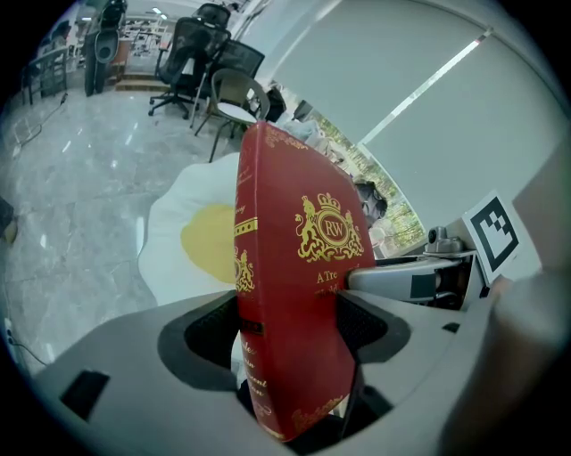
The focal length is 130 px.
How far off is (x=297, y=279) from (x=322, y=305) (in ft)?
0.11

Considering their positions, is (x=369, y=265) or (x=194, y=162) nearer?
(x=369, y=265)

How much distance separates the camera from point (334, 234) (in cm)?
12.1

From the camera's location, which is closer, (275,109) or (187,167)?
(187,167)

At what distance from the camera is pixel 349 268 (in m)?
0.12

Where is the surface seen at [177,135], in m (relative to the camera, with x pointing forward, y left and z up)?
(0.832, 0.946, 0.773)

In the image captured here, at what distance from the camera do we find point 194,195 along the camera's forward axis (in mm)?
497

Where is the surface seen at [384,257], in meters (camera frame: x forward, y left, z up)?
(0.865, -0.719, -0.241)

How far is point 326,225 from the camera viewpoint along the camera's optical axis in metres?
0.12

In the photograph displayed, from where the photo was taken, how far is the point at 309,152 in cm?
13.2

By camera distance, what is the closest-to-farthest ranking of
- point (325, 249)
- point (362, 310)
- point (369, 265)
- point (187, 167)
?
1. point (362, 310)
2. point (325, 249)
3. point (369, 265)
4. point (187, 167)

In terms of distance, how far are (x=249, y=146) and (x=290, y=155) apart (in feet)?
0.12

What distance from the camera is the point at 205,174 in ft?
1.74

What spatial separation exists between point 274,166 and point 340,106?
1.23m

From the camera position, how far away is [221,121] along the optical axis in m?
1.29

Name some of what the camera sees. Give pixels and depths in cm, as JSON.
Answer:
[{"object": "book", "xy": [299, 257], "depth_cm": 9.8}]

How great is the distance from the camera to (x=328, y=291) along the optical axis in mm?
105

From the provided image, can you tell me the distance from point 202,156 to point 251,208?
1173 mm
